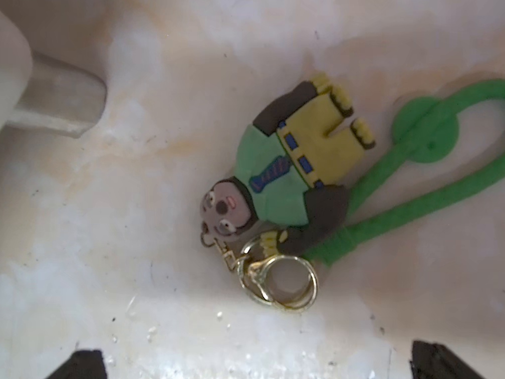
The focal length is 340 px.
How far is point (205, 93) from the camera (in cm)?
13.7
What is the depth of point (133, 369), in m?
0.144
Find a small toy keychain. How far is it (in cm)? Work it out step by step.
Pixel: (284, 191)
Edge pixels: (310, 79), (405, 224)
Size in the image = √((405 − 310)² + (224 − 79)²) = 173 px
True size ≈ 5.9 cm
Depth = focal length × true size / size in the image = 340 × 5.9 / 173 = 11.6 cm
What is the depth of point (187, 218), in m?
0.139
